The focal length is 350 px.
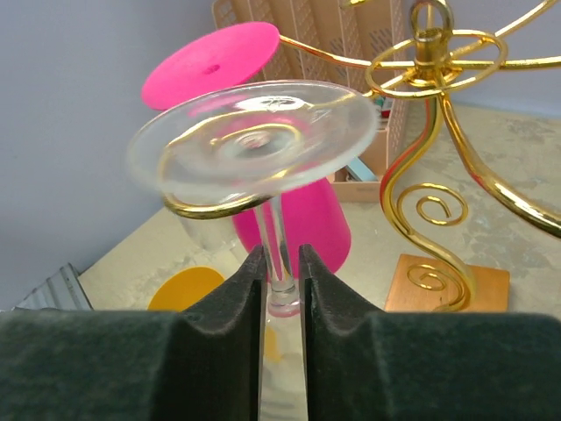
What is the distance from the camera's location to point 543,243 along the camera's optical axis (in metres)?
0.405

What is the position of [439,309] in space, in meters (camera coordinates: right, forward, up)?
(0.148, 0.330, -0.091)

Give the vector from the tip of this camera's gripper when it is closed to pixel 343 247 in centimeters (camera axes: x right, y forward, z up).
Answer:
(4.3, 10.3, -0.8)

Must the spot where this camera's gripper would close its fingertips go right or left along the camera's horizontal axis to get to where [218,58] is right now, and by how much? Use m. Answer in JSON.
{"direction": "left", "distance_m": 0.033}

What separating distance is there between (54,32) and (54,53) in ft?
0.104

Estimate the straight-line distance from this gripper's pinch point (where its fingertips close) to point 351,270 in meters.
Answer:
0.335

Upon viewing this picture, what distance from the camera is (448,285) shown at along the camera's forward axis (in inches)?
15.10

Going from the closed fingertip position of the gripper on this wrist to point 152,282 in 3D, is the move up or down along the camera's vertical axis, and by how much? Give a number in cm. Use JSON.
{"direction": "down", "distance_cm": 9.9}

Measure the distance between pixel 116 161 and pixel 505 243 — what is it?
0.677 meters

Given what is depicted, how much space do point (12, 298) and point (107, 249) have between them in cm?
18.3

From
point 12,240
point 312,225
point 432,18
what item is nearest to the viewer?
point 432,18

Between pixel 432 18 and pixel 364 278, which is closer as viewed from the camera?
pixel 432 18

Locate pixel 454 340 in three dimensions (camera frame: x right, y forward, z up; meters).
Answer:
(0.016, 0.033, -0.012)

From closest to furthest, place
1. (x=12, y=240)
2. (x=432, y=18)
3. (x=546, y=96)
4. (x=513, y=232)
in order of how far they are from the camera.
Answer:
(x=432, y=18), (x=513, y=232), (x=546, y=96), (x=12, y=240)

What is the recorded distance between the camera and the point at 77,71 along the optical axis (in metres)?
0.589

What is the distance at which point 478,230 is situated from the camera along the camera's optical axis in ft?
1.463

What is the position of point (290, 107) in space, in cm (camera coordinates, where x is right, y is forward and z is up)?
(0.1, 11.4, 3.6)

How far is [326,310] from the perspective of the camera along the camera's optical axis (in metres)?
0.080

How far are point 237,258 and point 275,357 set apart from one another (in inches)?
7.20

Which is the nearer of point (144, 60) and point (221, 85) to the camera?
point (221, 85)

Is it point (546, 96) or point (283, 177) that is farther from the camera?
point (546, 96)

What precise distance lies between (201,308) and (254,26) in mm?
156

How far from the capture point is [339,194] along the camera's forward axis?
1.802 ft

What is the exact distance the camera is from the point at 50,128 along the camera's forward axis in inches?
23.37

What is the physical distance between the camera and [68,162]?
0.628 m

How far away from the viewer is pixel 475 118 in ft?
1.950
